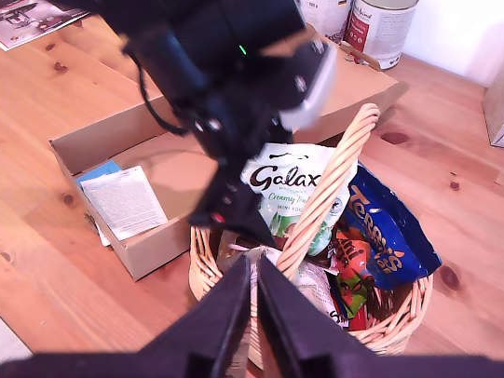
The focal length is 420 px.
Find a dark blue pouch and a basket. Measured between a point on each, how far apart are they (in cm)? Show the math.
Dark blue pouch: pixel (402, 257), depth ≈ 35.5 cm
Basket: pixel (386, 338), depth ≈ 32.9 cm
Difference in the image plane ≈ 6.2 cm
Depth difference = 35.5 − 32.9 = 2.6 cm
Total distance = √(difference in the image plane² + depth difference²) = √(6.2² + 2.6²) = 6.7 cm
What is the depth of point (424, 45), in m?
0.771
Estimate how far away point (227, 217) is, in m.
0.301
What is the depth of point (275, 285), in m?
0.107
